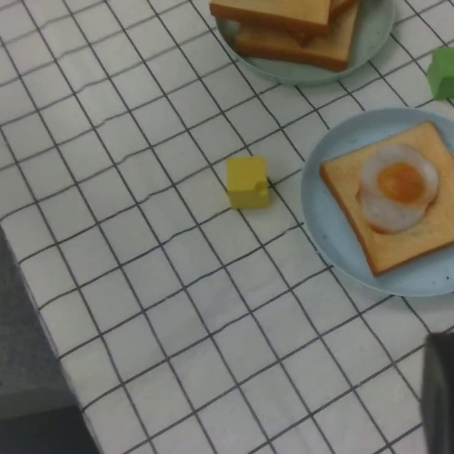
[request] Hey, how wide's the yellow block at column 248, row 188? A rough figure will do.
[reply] 3 centimetres
